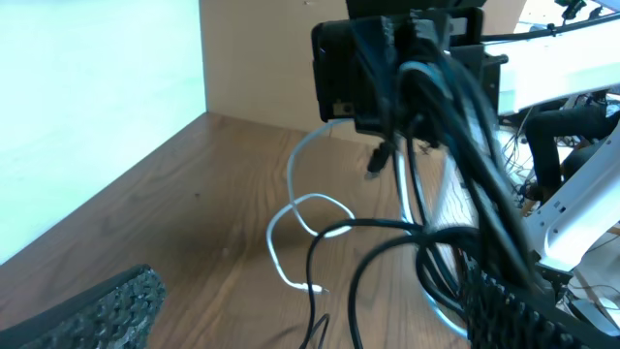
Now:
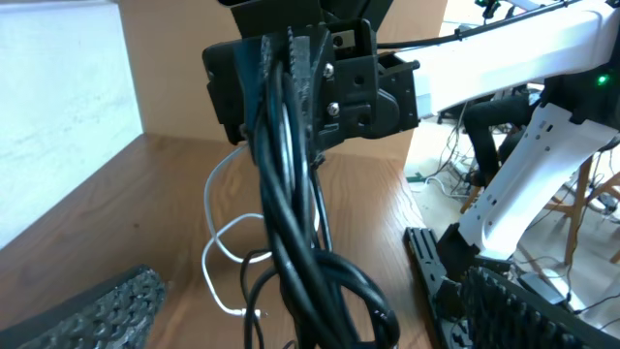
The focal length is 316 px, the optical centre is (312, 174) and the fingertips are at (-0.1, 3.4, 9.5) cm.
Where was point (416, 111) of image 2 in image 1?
[497, 107]
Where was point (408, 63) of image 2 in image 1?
[495, 57]
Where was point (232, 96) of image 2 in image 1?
[336, 76]
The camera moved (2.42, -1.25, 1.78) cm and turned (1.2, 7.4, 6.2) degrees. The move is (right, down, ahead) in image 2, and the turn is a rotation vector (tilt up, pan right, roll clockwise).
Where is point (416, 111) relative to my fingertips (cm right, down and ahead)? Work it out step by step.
Same point in image 1: (497, 107)
Lens distortion: small, but the point shifts too little to triangulate reliably
Estimated depth ≈ 26.6 cm
Right of the camera = (x - centre x) * depth / focal length = (416 - 312) * 26.6 / 316 = 8.8 cm
Down from the camera = (y - centre y) * depth / focal length = (111 - 174) * 26.6 / 316 = -5.3 cm
From the fingertips = (right, down, depth) - fingertips = (8.8, -5.3, 26.6) - (-0.1, 3.4, 9.5) = (8.9, -8.7, 17.1) cm
Between the fingers? no
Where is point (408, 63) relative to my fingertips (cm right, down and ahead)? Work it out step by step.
Same point in image 1: (495, 57)
Lens distortion: small, but the point shifts too little to triangulate reliably
Estimated depth ≈ 25.5 cm
Right of the camera = (x - centre x) * depth / focal length = (408 - 312) * 25.5 / 316 = 7.7 cm
Down from the camera = (y - centre y) * depth / focal length = (63 - 174) * 25.5 / 316 = -9.0 cm
From the fingertips = (right, down, depth) - fingertips = (7.7, -9.0, 25.5) - (-0.1, 3.4, 9.5) = (7.8, -12.4, 16.0) cm
Between the fingers? no
